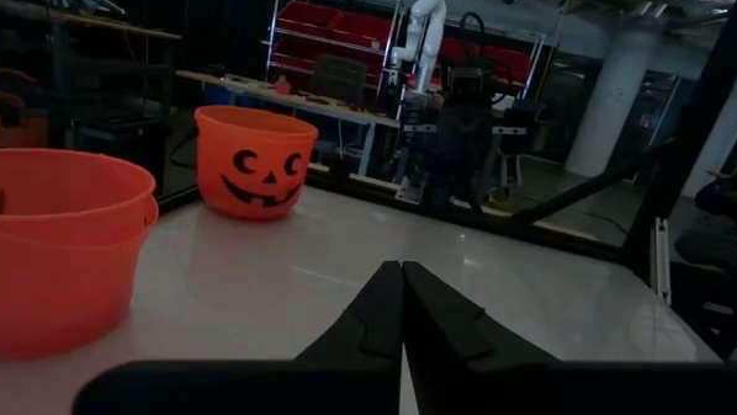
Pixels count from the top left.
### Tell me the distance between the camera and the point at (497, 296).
0.51 m

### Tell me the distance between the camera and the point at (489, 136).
0.57 m

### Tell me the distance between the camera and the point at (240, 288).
0.41 m

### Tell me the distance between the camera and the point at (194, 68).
3.39 m

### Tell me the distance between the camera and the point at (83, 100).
2.65 m

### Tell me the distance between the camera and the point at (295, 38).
3.67 m

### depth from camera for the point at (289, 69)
3.59 m

